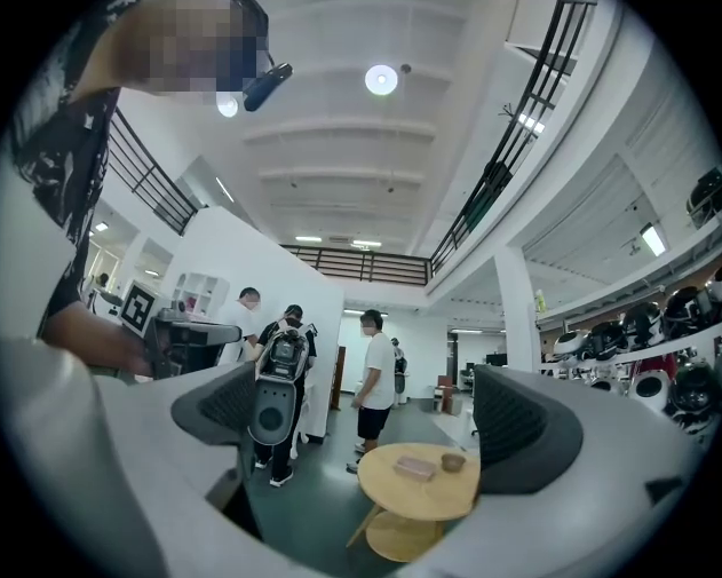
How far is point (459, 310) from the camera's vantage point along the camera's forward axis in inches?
175.86

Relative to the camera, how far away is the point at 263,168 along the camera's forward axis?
4.664m

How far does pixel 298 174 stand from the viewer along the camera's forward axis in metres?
4.780

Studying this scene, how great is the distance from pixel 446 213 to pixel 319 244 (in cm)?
561.9

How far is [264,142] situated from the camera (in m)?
3.794

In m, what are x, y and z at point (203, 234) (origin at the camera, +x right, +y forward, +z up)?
(-3.220, 2.699, 1.101)

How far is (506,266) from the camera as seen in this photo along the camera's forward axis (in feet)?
4.859

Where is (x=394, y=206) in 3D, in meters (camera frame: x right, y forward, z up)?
(1.177, 5.706, 2.919)

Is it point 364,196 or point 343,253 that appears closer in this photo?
point 343,253

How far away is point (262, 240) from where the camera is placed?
8.662 ft

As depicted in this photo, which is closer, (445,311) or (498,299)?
(498,299)

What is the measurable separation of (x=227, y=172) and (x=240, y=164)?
1.761 feet

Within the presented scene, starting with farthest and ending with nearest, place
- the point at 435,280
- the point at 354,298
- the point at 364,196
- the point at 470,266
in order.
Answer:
1. the point at 364,196
2. the point at 354,298
3. the point at 435,280
4. the point at 470,266

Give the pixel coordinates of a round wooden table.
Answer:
[397,495]

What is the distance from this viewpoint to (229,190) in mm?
4153

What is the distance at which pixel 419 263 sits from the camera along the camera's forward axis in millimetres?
4314

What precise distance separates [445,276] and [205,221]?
16.496 feet

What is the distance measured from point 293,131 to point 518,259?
567.6cm
